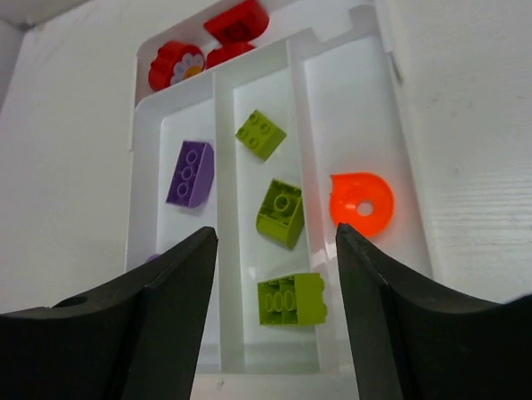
Which way, right or left, must a person slide the purple brick at 192,180 in this image to put it in line with the gripper? Return JSON. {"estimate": "right"}
Would the fingertips overshoot the level of the lime green brick at 260,134 were the gripper moved 8 cm forward along its axis? Return JSON. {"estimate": false}
Which way along the left-right axis of the frame is the lime green brick at 260,134 from the hand? Return JSON. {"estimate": "left"}
